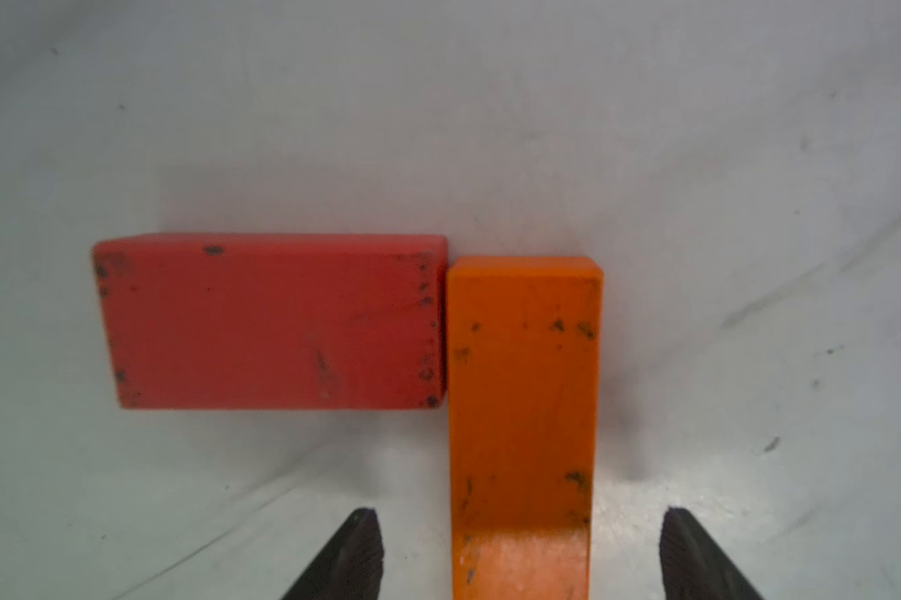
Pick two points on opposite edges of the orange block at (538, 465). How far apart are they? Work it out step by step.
Real size ≈ 2.6 cm
Edge pixels: (450, 465), (594, 465)
Size in pixels = 594 - 450 = 144 px
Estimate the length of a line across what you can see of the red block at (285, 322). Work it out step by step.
Real size ≈ 5.9 cm
Edge pixels: (104, 322), (445, 322)
Size in pixels = 445 - 104 = 341 px
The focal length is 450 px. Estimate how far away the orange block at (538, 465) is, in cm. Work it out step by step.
Distance = focal length · real size / size in pixels = 450 · 2.6 / 144 = 8.1 cm
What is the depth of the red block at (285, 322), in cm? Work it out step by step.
Distance = focal length · real size / size in pixels = 450 · 5.9 / 341 = 7.8 cm
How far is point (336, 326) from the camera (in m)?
0.080
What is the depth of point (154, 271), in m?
0.076
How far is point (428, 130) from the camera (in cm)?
8.5
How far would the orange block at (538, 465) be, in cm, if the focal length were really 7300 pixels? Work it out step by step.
Distance = focal length · real size / size in pixels = 7300 · 2.6 / 144 = 131.8 cm
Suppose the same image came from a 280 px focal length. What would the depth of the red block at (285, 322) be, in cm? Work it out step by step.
Distance = focal length · real size / size in pixels = 280 · 5.9 / 341 = 4.8 cm
